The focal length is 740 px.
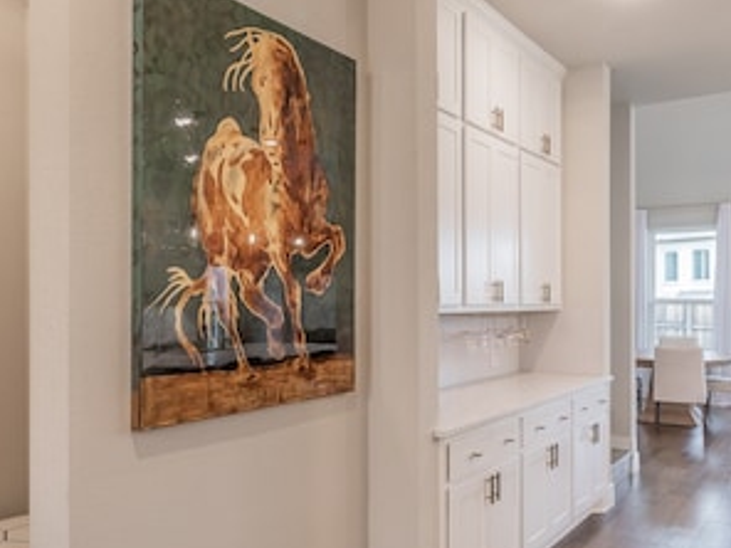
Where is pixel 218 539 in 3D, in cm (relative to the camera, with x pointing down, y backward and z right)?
(74, -198, -41)

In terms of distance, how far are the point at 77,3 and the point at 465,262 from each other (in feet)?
7.75

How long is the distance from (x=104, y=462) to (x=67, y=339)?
0.31m

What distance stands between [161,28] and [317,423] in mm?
1277

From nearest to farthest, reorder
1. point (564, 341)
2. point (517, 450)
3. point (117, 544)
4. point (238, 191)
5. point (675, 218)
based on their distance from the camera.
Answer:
point (117, 544), point (238, 191), point (517, 450), point (564, 341), point (675, 218)

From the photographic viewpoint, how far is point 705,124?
373 inches

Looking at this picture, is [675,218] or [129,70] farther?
[675,218]

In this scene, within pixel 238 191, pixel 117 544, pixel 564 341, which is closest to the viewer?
pixel 117 544

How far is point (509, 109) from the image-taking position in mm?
4154

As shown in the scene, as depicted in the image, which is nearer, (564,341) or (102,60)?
(102,60)

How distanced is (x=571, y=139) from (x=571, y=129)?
6 centimetres

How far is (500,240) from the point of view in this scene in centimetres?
403

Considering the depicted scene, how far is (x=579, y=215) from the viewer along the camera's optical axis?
4.95 m

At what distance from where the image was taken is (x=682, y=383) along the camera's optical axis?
7116 millimetres

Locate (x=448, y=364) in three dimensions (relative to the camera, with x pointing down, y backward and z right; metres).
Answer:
(0.51, -4.11, 0.45)

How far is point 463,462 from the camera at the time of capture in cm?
285

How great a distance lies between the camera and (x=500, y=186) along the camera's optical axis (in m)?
4.04

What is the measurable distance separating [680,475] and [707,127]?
5.46 meters

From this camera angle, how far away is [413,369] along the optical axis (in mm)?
2550

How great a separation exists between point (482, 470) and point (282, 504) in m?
1.07

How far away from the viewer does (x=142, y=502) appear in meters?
1.76

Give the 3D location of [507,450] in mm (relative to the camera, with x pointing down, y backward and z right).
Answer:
(777, -3236, 611)
